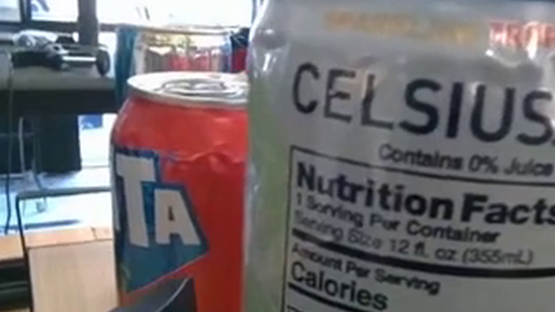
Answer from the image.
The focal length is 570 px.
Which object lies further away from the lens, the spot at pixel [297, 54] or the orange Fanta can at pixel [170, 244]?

the orange Fanta can at pixel [170, 244]

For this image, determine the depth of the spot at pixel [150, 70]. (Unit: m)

~0.261 m

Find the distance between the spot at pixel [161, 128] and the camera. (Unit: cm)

~17.1 cm

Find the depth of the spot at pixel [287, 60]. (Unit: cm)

~6.8 cm

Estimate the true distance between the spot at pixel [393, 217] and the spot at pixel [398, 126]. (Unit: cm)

~1.0 cm

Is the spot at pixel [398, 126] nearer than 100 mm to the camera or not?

yes

